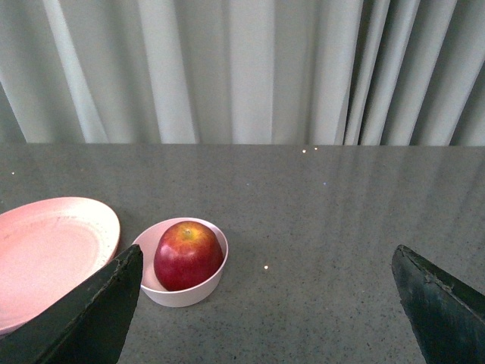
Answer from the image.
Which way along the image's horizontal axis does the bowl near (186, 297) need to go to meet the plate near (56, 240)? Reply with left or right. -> left
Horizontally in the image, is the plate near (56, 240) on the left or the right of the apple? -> left
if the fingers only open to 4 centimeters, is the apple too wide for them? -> Yes
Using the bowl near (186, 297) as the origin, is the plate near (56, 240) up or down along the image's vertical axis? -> up
